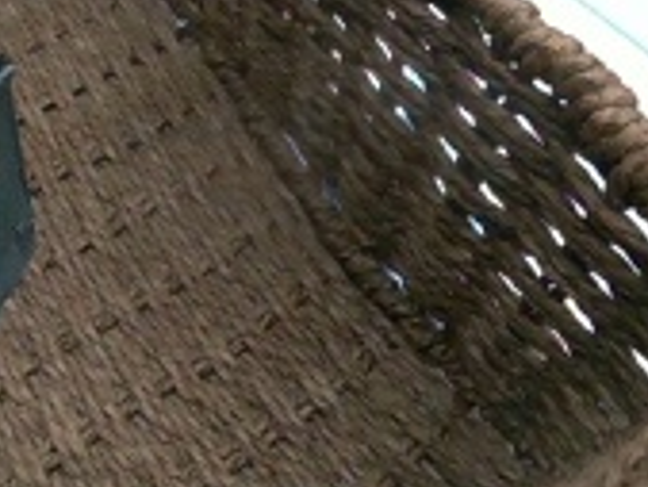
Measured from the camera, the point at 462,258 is 197 mm away.
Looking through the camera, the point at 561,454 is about 203 mm away.
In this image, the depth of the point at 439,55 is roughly 164 mm.
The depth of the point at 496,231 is 179 mm.
